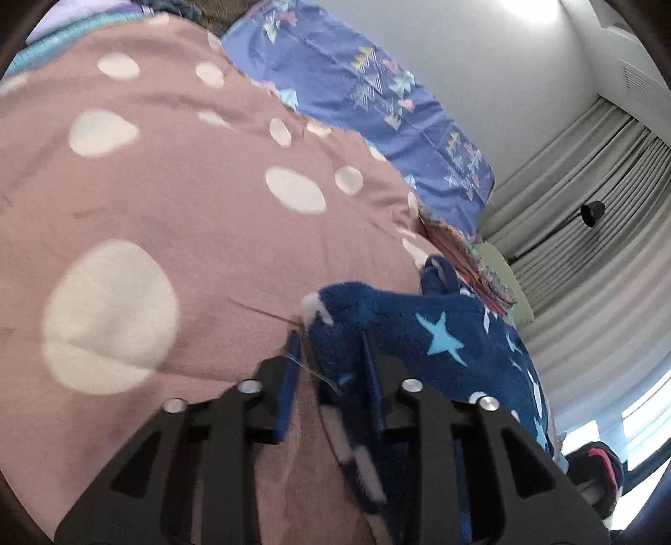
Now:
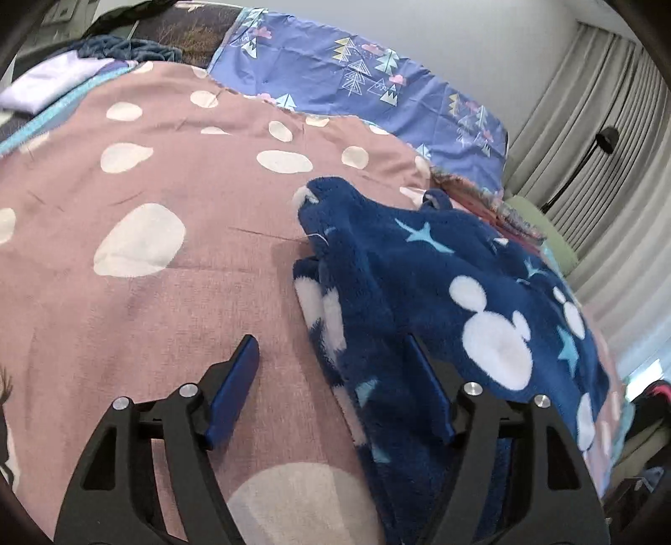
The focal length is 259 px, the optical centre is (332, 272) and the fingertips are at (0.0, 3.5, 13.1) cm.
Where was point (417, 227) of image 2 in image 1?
[434, 320]
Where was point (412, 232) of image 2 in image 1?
[433, 332]
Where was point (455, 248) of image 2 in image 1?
[464, 341]
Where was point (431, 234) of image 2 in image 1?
[446, 327]
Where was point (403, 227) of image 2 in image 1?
[423, 325]
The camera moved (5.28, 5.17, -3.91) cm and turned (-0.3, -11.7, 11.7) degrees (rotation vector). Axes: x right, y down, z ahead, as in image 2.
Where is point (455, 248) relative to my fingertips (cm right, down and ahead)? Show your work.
In image 1: (464, 341)
Lens distortion: too large to triangulate
Depth ≈ 19.4 cm
Right of the camera ≈ 10.0 cm
Down from the camera ≈ -1.9 cm
From the fingertips = (right, down, depth) − fingertips = (10.0, -1.9, 19.4) − (0.0, 3.5, 13.1) = (10.0, -5.4, 6.3) cm
Between the fingers? no
